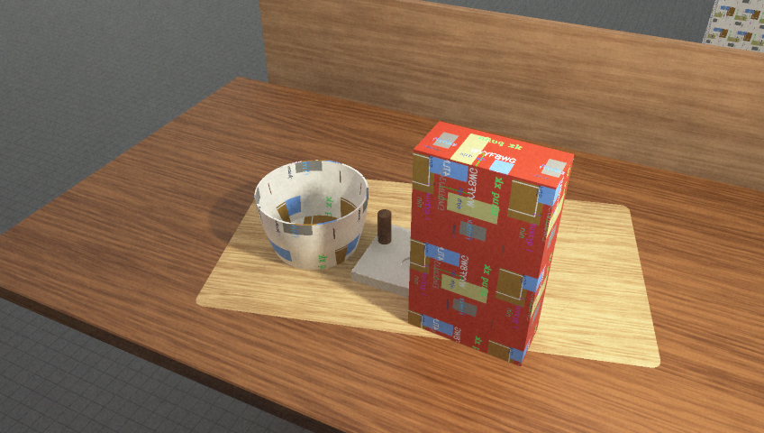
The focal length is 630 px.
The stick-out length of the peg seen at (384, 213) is 4.6cm.
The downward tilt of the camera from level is 37 deg.
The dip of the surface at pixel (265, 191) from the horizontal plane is 85 deg.
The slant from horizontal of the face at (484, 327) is 90 deg.
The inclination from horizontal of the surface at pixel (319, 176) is 83 deg.
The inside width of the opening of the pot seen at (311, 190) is 14.5cm.
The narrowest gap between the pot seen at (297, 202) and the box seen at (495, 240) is 10.8cm.
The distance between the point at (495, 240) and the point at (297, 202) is 37.5cm.
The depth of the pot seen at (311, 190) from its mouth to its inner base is 8.5cm.
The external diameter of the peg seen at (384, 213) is 1.9cm.
